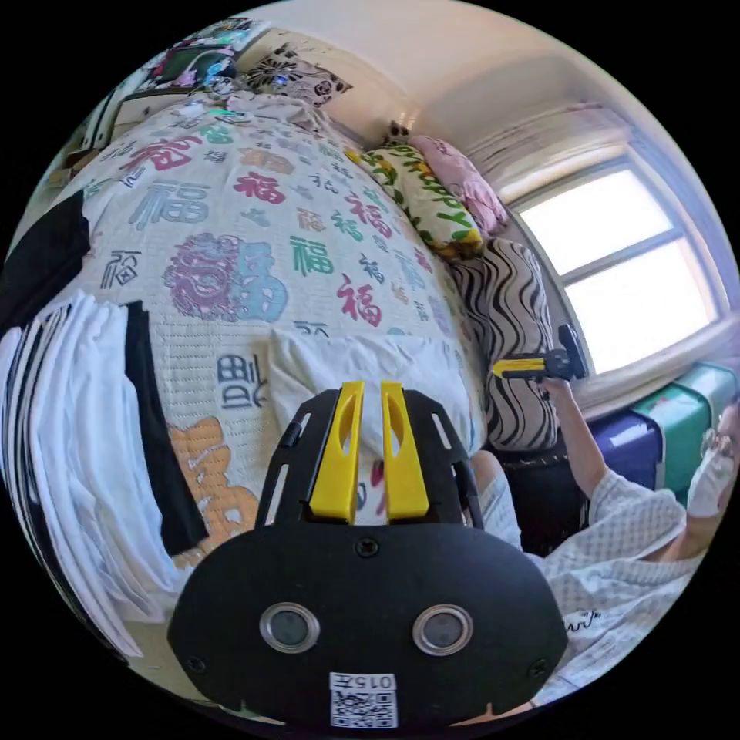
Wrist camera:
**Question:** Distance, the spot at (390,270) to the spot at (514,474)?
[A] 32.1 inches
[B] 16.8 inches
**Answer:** [A]

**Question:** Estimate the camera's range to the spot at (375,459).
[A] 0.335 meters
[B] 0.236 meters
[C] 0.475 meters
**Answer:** [A]

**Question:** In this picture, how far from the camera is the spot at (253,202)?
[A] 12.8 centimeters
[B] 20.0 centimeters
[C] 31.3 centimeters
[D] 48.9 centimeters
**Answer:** [C]

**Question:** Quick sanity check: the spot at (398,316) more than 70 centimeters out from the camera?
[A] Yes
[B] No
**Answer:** [B]

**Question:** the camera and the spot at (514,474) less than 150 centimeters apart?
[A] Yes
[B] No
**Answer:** [A]

